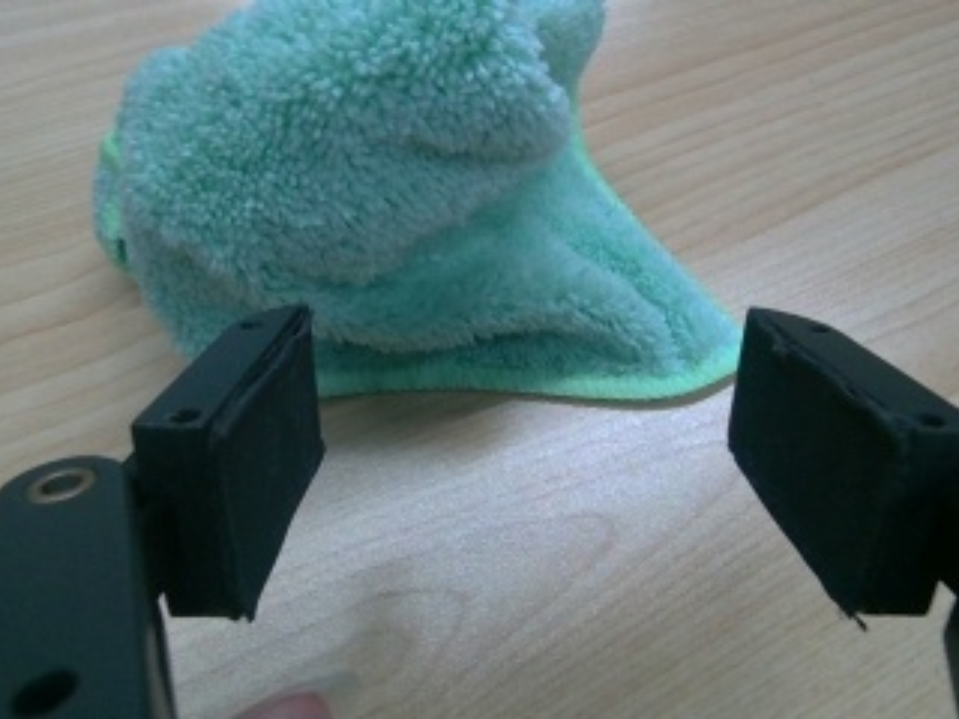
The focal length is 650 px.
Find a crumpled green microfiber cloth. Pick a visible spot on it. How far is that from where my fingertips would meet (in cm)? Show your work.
Where the fingertips would meet: at (514, 331), depth ≈ 10.8 cm
Crumpled green microfiber cloth: at (406, 193), depth ≈ 11.4 cm
Forward = object depth - fingertip depth = 11.4 - 10.8 = 0.6 cm
Right of the fingertips ≈ -1.9 cm
Down from the fingertips ≈ -2.5 cm
Distance = √(forward² + right² + down²) = √(0.6² + (-1.9)² + (-2.5)²) = 3.2 cm
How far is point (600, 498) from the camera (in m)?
0.15
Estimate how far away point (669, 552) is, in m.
0.14
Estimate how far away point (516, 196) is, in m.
0.15
